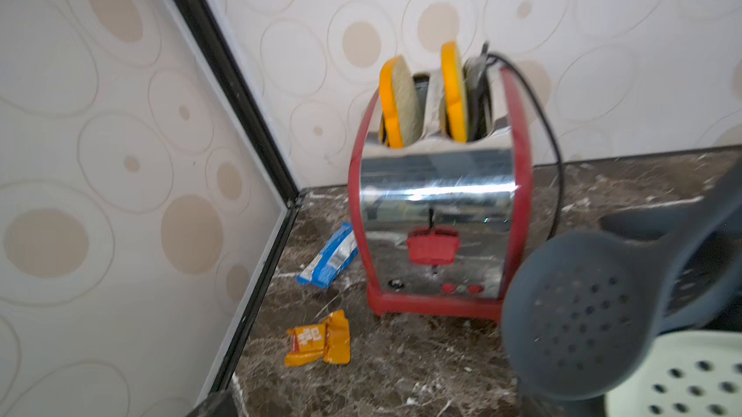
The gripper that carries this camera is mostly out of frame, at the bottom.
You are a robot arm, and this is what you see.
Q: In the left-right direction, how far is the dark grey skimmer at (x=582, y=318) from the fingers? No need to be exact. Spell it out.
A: right by twelve centimetres
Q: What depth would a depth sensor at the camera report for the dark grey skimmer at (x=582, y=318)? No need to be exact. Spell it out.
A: seventeen centimetres
